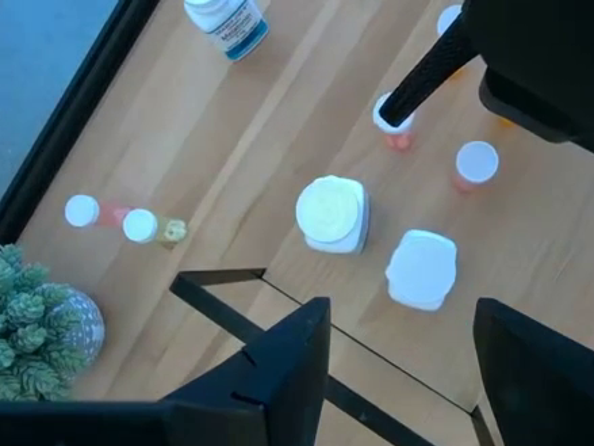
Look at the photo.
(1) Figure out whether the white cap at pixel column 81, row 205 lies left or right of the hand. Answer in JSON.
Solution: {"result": "left"}
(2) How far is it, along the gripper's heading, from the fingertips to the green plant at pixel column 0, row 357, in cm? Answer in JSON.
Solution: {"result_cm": 16.1}
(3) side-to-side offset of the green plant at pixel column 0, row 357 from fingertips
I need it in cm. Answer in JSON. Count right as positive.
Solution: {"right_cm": -26.3}
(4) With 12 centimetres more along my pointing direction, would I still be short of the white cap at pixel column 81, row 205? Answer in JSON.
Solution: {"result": true}
